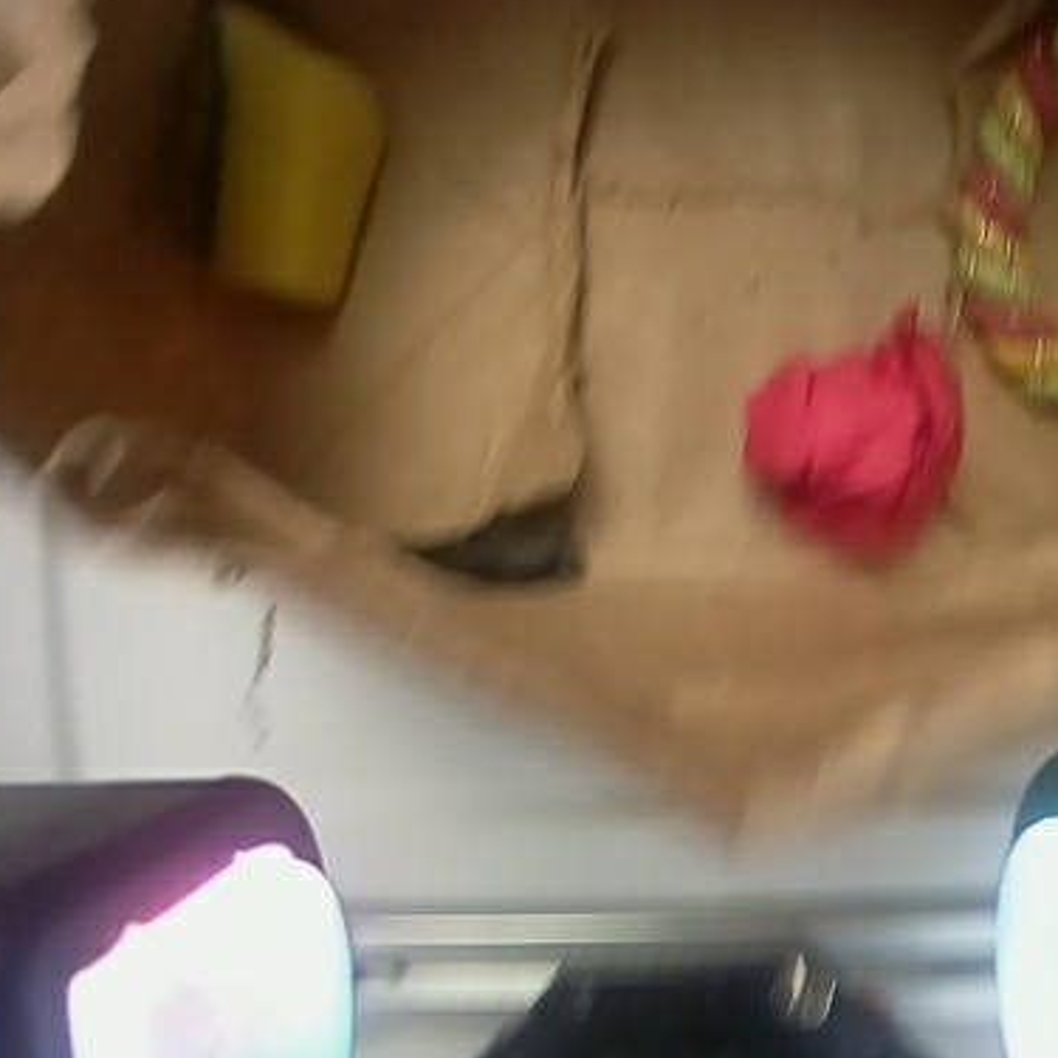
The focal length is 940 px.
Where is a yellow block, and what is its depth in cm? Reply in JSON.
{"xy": [297, 159], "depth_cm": 22.2}
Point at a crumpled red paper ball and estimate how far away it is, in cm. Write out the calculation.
Position in the image: (856, 438)
Opposite edges: (767, 492), (959, 404)
Size in the image = √((959 - 767)² + (492 - 404)²) = 211 px
Actual size ≈ 4.9 cm
Depth = focal length × actual size / size in the image = 940 × 4.9 / 211 = 21.8 cm
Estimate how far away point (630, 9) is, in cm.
25.3
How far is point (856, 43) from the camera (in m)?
0.25
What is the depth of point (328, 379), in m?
0.25
